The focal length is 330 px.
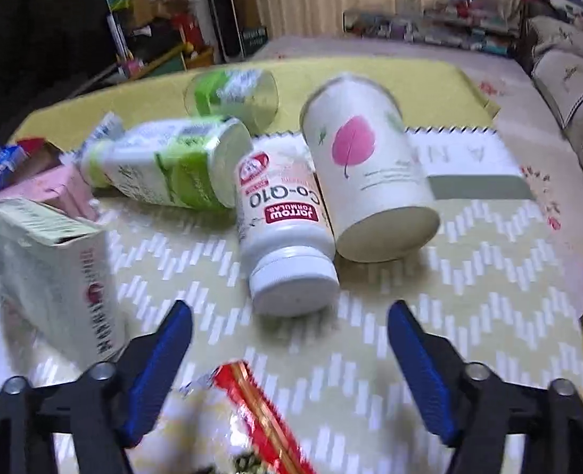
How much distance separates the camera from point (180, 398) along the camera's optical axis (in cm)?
13.5

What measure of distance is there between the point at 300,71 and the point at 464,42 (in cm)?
211.6

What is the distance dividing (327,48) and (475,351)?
2167 millimetres

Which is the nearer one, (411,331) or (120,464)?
(120,464)

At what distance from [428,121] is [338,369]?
0.206 metres

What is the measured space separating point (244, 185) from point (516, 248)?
16.3 centimetres

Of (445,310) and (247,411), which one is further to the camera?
(445,310)

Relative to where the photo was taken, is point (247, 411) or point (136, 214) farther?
point (136, 214)

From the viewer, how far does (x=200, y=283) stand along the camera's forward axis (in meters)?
0.180

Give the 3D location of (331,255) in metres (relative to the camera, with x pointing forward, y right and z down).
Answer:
(0.150, 0.019, 0.008)

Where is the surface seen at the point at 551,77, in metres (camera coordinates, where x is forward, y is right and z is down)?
(1.083, 1.284, -0.765)

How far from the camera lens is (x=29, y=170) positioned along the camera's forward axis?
0.909 ft

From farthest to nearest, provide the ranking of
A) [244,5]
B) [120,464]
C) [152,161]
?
[244,5]
[152,161]
[120,464]

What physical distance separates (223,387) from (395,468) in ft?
0.277

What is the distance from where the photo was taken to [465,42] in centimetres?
168.0

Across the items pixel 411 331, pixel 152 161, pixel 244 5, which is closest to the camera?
pixel 411 331

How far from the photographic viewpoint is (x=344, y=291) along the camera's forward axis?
0.166m

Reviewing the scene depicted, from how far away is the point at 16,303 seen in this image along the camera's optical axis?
15.4 centimetres

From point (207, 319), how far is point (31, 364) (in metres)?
0.130

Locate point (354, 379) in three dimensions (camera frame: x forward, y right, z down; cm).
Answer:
(13.7, 2.8, 6.4)

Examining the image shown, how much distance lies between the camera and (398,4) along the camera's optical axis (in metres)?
2.008

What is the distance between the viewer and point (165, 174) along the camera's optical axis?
0.186 metres

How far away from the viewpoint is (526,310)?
0.462ft
